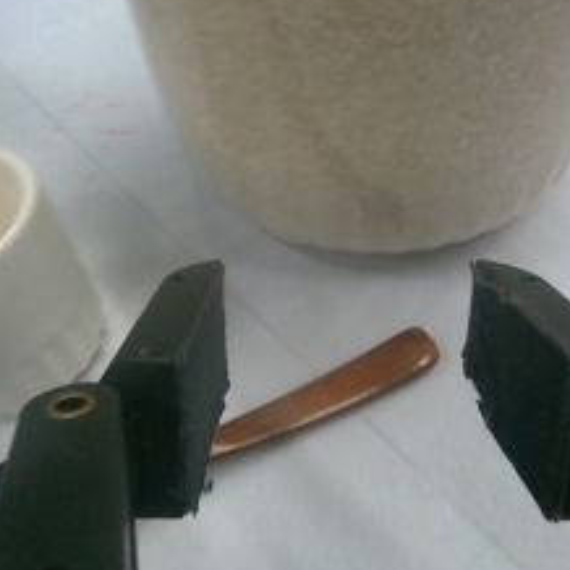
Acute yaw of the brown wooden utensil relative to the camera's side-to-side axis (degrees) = 27
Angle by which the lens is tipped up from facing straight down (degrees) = 38
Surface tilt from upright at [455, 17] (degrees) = 3
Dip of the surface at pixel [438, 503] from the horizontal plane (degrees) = 0
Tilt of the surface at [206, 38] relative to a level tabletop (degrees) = 89
